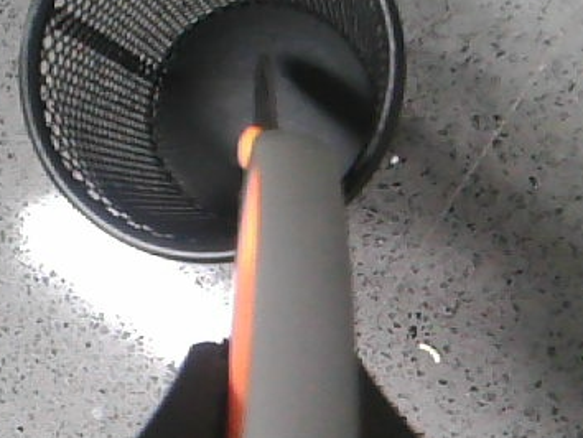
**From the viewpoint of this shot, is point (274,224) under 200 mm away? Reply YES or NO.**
YES

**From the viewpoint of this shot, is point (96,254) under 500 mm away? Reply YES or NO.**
YES

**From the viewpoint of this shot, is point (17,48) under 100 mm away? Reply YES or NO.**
NO

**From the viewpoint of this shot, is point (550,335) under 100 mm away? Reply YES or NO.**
NO

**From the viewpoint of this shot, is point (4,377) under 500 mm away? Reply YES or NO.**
YES

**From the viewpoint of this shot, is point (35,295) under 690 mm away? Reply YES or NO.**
YES

